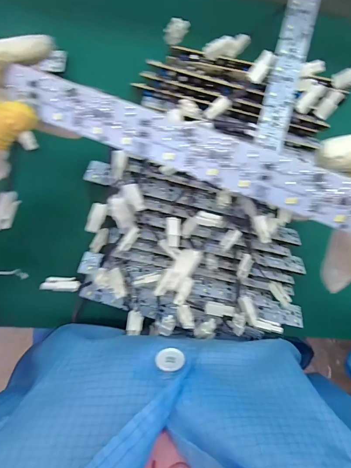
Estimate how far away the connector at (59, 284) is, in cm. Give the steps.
Endpoints: (40, 283), (80, 285)
Actual span ≈ 3.3 cm
Span in pixels = √((80 − 40)² + (285 − 283)²) = 40 px
Focal length ≈ 310 px
Distance from the camera = focal length × actual span ÷ span in pixels = 310 × 3.3 ÷ 40 = 25.6 cm
